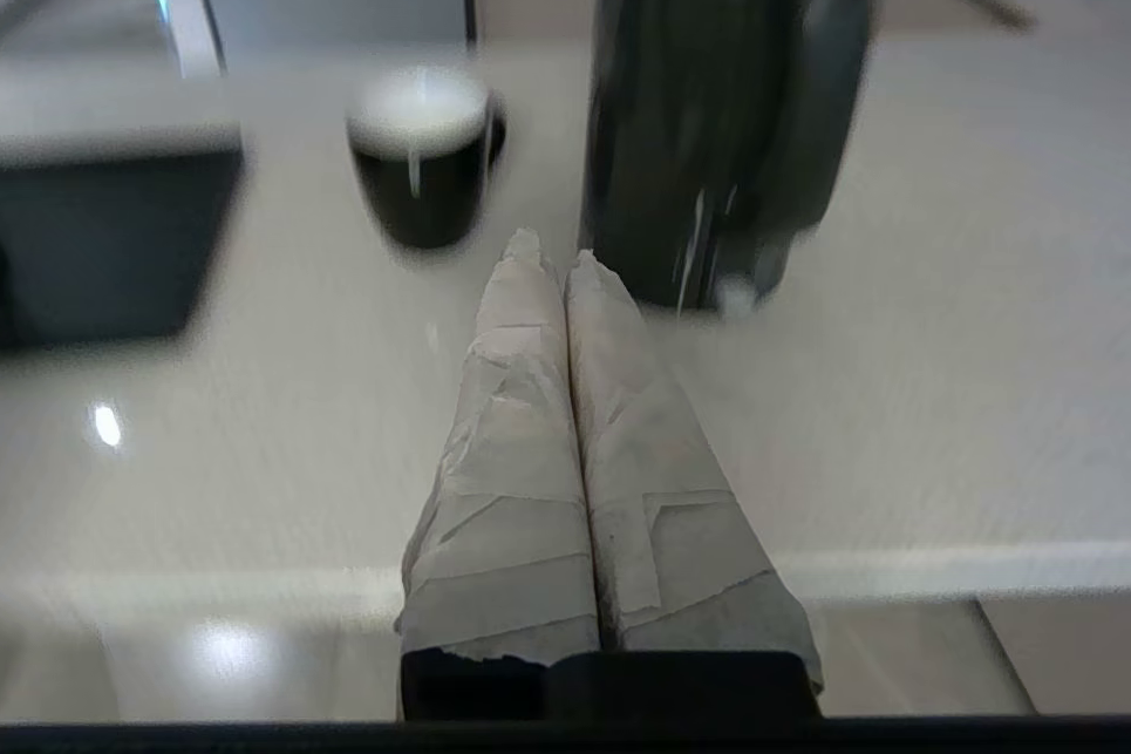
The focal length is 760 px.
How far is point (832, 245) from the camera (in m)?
0.486
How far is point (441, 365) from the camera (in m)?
0.404
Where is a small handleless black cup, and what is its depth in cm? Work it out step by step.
Position in the image: (426, 155)
Edge pixels: (351, 141), (489, 172)
Span in the image = √((489 - 351)² + (172 - 141)²) = 141 px
Physical span ≈ 8.4 cm
Depth = focal length · physical span / span in the image = 760 · 8.4 / 141 = 45.3 cm
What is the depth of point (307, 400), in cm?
38.8
